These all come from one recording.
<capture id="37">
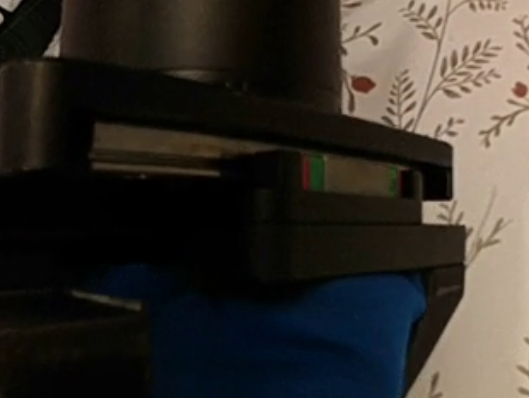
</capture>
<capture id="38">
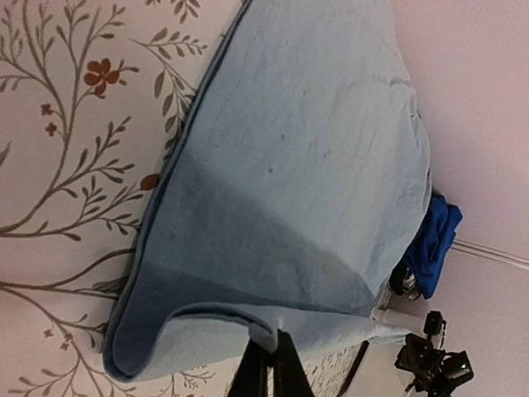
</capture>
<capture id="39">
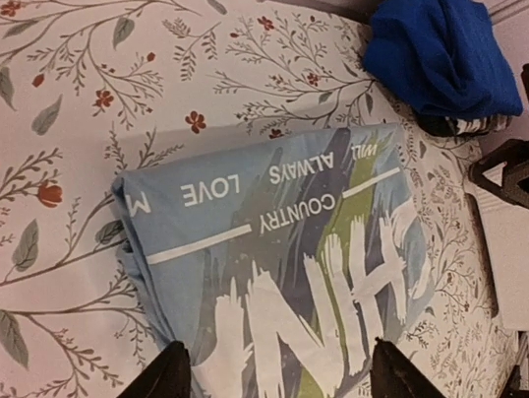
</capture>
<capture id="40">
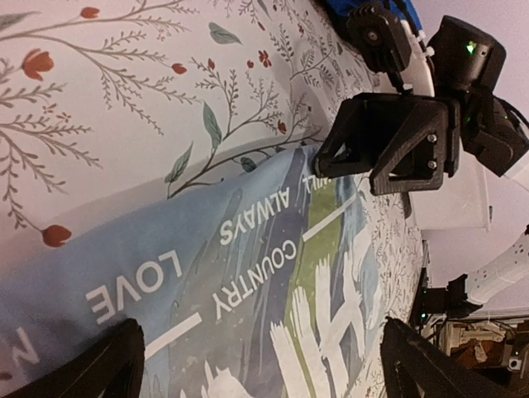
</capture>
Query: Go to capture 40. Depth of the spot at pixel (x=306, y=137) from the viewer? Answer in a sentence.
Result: From the look of it, the spot at pixel (x=306, y=137) is 24.7 centimeters from the camera.
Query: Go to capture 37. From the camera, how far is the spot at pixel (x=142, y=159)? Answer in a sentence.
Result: The camera sees the spot at pixel (x=142, y=159) at a depth of 6.8 centimeters.
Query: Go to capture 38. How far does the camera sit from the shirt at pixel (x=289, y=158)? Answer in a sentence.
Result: The distance from the camera to the shirt at pixel (x=289, y=158) is 20.1 centimeters.
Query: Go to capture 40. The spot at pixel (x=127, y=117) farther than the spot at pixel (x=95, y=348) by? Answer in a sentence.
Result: The camera's distance to the spot at pixel (x=127, y=117) is greater than its distance to the spot at pixel (x=95, y=348) by 5.3 centimeters.
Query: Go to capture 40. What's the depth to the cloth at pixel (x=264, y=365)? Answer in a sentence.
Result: The estimated depth of the cloth at pixel (x=264, y=365) from the camera is 14.0 centimeters.
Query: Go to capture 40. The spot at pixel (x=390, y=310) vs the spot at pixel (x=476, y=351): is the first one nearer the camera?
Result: Yes.
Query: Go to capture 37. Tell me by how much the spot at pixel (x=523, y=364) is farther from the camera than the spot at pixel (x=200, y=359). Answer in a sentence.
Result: The extra depth of the spot at pixel (x=523, y=364) over the spot at pixel (x=200, y=359) is 3.6 centimeters.
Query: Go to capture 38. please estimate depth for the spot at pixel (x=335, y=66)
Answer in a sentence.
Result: Seen from the camera, the spot at pixel (x=335, y=66) lies at a depth of 22.3 centimeters.
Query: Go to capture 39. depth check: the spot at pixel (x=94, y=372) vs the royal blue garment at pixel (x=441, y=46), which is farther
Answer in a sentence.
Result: Depth comparison of the spot at pixel (x=94, y=372) and the royal blue garment at pixel (x=441, y=46): the farther is the royal blue garment at pixel (x=441, y=46).
